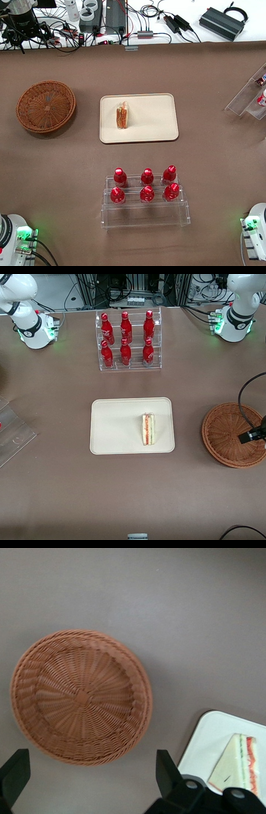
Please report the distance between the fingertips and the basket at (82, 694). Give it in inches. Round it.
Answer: Roughly 13 in.
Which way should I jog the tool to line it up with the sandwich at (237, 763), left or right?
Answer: Right.
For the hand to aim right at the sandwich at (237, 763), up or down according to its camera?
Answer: Down.
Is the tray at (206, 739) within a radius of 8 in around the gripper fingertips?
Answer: No.
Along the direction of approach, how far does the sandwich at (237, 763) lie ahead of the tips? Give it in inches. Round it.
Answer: Roughly 10 in.
